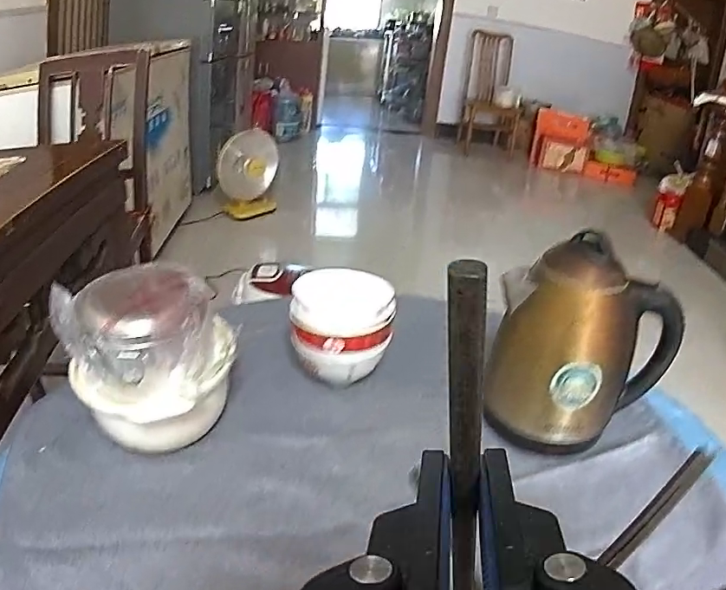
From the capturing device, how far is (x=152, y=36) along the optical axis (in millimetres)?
2414

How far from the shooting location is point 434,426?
572 millimetres

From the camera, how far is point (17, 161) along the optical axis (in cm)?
74.8

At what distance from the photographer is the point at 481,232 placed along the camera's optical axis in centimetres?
273.5

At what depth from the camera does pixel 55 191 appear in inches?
24.80

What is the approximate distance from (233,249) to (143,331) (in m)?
1.93

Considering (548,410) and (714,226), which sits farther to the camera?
(714,226)

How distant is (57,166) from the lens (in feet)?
2.34

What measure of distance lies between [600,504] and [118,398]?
0.48 m

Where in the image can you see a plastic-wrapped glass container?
[140, 324]

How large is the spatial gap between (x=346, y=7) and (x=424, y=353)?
4.38 metres

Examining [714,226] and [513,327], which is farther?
[714,226]

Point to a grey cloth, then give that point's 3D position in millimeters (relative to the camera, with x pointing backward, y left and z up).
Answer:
(249, 515), at (-455, 111, -198)

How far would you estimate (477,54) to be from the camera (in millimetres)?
4128

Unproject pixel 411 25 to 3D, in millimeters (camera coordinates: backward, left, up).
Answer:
(-4299, -350, 2395)

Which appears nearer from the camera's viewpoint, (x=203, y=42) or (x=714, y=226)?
(x=203, y=42)

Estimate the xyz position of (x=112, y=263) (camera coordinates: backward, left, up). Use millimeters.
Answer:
(-881, 452, 60)

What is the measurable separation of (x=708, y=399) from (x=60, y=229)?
1.92 meters

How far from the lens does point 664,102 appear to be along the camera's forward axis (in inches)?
162.42
